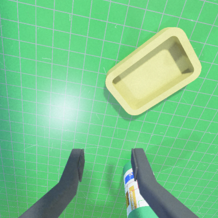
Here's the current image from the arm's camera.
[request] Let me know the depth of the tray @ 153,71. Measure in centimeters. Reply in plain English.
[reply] The tray @ 153,71 sits 18.1 cm from the camera.
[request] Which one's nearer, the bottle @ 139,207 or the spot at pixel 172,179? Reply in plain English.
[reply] When the bottle @ 139,207 and the spot at pixel 172,179 are compared by distance to the camera, the closer is the bottle @ 139,207.
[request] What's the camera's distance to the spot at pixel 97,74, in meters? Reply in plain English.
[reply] The spot at pixel 97,74 appears at a camera distance of 0.186 m.
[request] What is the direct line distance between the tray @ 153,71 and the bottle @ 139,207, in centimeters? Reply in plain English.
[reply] A straight line from the tray @ 153,71 to the bottle @ 139,207 would be 15.6 cm long.
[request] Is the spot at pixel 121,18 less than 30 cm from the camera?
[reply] yes
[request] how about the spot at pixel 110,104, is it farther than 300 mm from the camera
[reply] no
